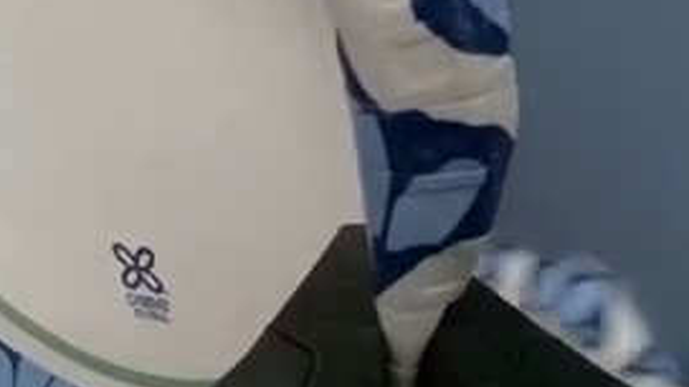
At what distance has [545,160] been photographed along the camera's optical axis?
219 millimetres

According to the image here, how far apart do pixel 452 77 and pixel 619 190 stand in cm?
16.3

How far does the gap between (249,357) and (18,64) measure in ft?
0.335

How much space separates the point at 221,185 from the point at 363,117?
7.3cm

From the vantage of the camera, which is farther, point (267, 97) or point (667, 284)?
point (667, 284)

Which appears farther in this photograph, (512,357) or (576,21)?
(576,21)

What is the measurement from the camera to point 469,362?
0.229 ft

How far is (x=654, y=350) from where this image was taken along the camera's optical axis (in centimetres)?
22.5

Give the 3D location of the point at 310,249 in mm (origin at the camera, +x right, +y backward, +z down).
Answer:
(-6, -137, 9)

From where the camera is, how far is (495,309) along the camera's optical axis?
81 millimetres

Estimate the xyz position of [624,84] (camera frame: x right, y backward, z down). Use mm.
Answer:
(74, -218, -29)

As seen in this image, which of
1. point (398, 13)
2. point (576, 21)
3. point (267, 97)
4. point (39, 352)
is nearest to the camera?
point (398, 13)

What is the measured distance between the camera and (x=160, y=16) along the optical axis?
13.6cm

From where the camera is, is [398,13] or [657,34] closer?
[398,13]

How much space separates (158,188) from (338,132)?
0.126ft

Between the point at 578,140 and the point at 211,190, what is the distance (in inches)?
4.53

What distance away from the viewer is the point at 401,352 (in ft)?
0.277

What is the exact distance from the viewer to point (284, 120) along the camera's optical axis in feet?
0.438

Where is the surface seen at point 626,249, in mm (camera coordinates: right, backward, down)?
(75, -223, 14)

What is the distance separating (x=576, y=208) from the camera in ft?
0.725

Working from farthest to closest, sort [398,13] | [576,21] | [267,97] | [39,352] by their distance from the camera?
[576,21]
[39,352]
[267,97]
[398,13]

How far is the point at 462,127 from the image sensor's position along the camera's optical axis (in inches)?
2.87
